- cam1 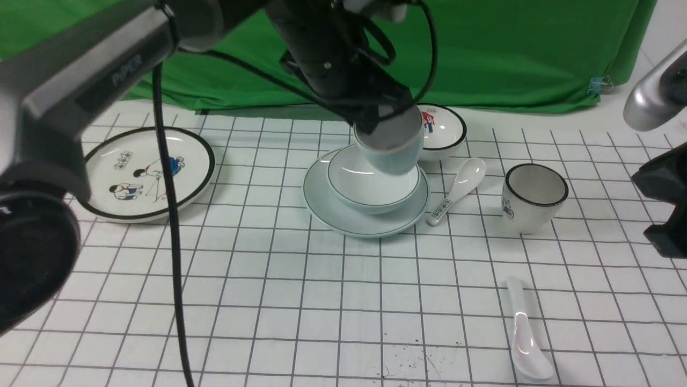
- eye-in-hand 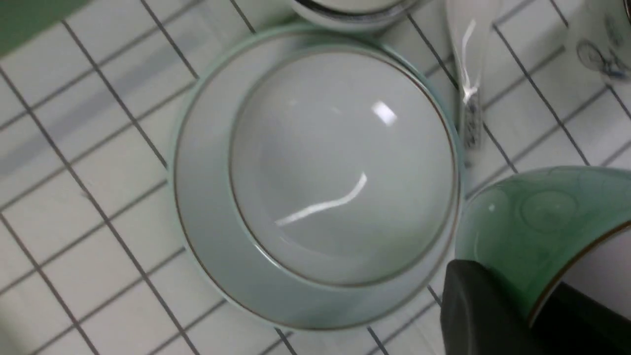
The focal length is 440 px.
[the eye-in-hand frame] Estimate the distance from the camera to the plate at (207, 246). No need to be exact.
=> Approximately 26 cm
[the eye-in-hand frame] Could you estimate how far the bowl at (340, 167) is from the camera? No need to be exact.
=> Approximately 28 cm
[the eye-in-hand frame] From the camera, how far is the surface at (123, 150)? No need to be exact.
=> Approximately 27 cm
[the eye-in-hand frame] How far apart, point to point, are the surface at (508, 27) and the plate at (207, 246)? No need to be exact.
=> Approximately 25 cm
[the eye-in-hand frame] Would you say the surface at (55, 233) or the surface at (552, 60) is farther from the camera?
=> The surface at (552, 60)
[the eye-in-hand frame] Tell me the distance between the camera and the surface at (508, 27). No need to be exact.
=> Approximately 31 cm
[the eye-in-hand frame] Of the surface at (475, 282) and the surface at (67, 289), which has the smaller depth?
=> The surface at (475, 282)
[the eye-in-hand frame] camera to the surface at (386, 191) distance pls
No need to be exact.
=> Approximately 28 cm
